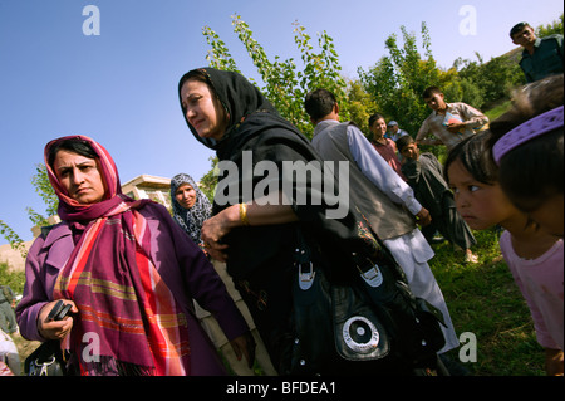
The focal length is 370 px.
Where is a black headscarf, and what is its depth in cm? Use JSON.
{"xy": [274, 148], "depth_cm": 104.5}
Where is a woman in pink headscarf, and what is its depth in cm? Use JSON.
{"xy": [122, 277], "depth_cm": 117.3}
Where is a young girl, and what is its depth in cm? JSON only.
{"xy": [515, 240], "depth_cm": 101.6}
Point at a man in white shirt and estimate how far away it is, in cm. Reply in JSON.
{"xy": [381, 200], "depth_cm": 168.0}
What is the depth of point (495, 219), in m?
1.017
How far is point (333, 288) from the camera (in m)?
0.979
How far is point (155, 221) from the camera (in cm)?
131.8
